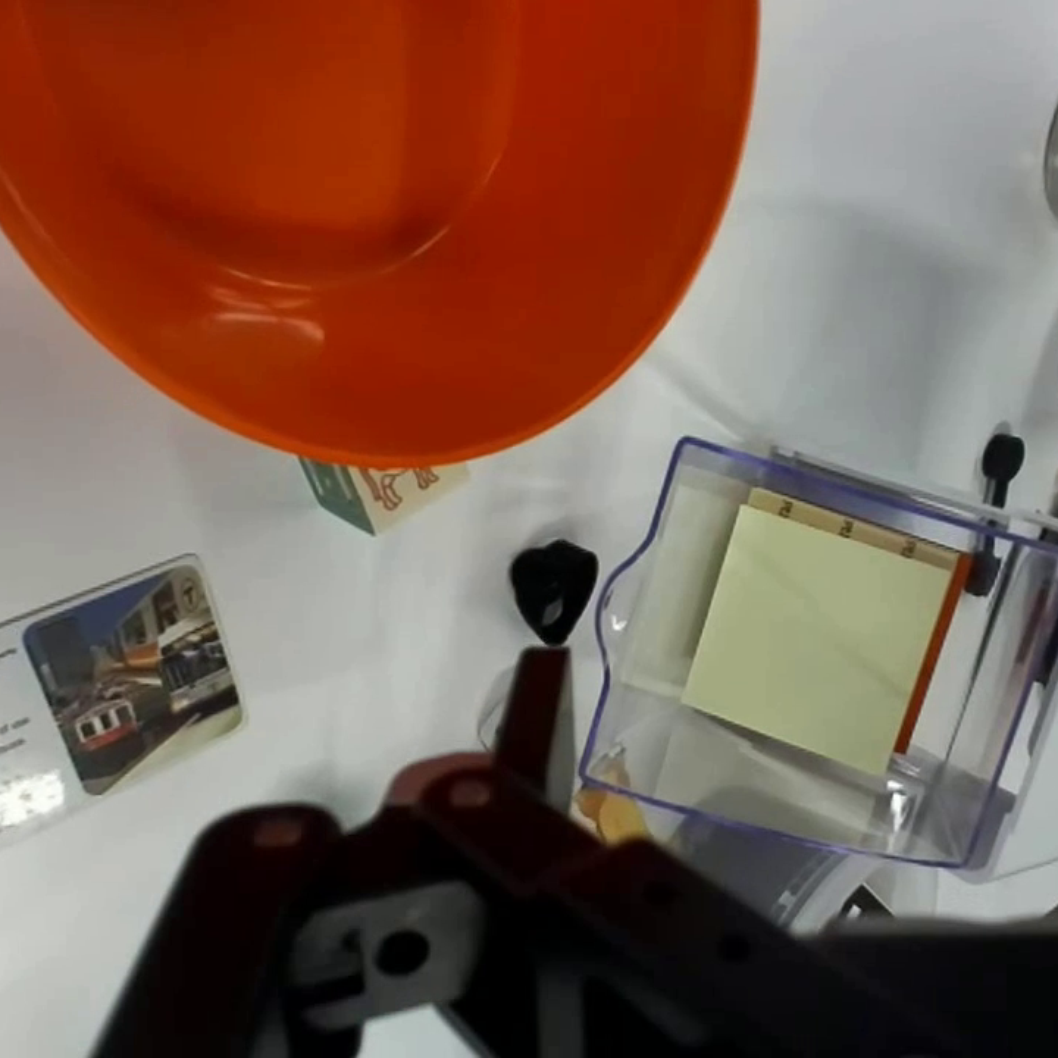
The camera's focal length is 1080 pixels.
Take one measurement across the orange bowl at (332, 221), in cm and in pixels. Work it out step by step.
Real size ≈ 15.5 cm
Edges: (3, 234), (716, 234)
Size in the image = 716 - 3 = 713 px
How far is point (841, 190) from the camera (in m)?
0.397
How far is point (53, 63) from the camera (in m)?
0.215
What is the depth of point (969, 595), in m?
0.358
